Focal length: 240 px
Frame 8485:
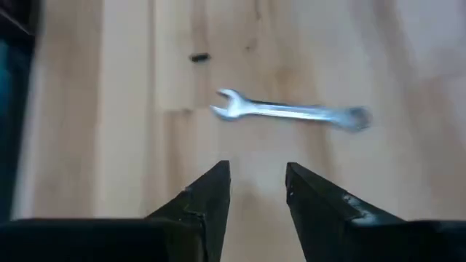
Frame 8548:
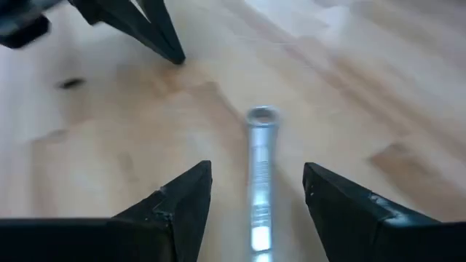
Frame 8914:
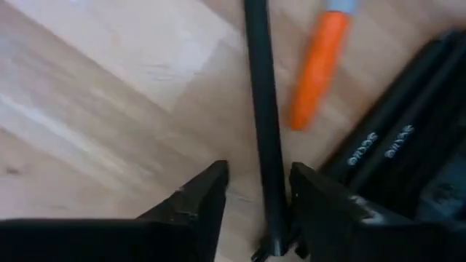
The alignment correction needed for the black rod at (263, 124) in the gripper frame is 2 millimetres to the right and 23 millimetres up.
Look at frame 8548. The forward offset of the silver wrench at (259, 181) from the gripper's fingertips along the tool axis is 15 millimetres.
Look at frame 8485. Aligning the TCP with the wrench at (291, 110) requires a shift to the right.
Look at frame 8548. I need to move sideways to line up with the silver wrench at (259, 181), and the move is 3 millimetres to the right.
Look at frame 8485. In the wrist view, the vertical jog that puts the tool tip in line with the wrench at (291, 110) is 6 millimetres up.
